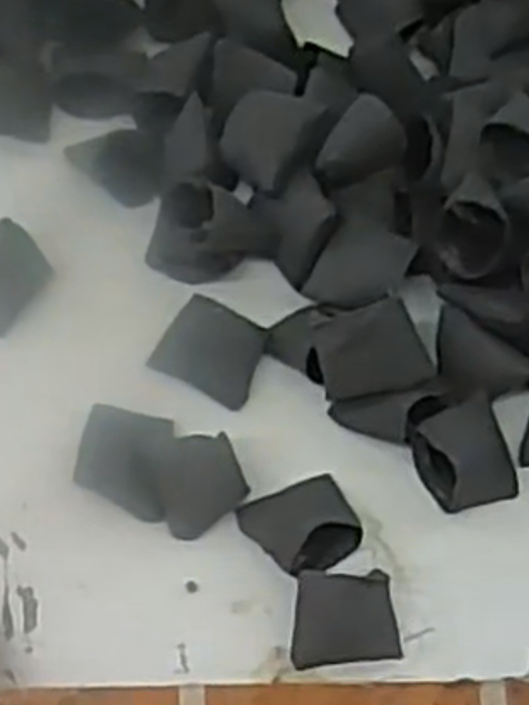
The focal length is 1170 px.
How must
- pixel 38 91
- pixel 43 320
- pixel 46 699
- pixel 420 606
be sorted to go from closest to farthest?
pixel 46 699 < pixel 420 606 < pixel 43 320 < pixel 38 91

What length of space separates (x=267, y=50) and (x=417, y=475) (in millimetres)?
207

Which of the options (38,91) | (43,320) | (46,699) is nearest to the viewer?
(46,699)

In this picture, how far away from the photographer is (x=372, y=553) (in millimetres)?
452

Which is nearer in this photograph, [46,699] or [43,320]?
[46,699]

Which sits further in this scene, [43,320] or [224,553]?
[43,320]

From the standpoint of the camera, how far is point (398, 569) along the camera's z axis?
0.453m

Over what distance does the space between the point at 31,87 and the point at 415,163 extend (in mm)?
178

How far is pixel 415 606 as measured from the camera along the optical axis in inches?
17.58

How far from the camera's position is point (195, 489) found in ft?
1.496

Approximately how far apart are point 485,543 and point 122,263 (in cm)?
19.1

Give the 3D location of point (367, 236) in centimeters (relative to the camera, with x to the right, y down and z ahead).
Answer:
(4.1, -4.6, 49.2)

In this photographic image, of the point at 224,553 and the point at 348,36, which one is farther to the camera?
the point at 348,36

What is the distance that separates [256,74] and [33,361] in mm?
156

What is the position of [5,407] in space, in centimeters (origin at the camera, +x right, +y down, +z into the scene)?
(-10.6, 2.2, 47.7)

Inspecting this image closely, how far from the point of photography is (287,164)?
0.496 meters

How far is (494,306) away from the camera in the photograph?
1.540 ft

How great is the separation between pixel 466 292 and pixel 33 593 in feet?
0.679

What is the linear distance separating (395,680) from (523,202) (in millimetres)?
186

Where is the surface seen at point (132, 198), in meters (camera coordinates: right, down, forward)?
(-0.058, -0.066, 0.524)

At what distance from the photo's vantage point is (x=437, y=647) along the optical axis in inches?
17.17

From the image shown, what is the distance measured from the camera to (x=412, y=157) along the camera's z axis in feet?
1.682

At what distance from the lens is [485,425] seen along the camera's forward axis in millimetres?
469
